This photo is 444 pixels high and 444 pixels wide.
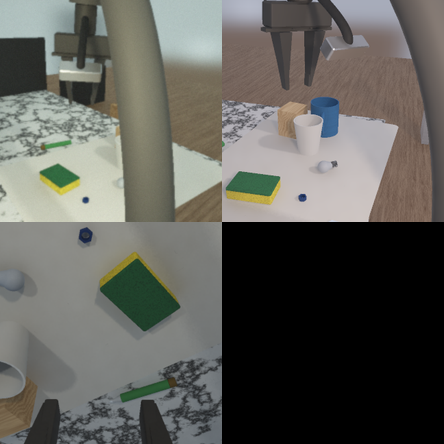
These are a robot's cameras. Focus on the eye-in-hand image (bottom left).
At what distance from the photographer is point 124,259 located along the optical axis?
369 millimetres

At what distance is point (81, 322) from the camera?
43.3cm

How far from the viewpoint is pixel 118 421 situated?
0.61m

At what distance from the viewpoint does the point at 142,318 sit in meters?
0.40

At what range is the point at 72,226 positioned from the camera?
0.34 metres

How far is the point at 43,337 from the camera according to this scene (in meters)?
0.45

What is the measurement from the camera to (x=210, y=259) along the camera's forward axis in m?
0.38
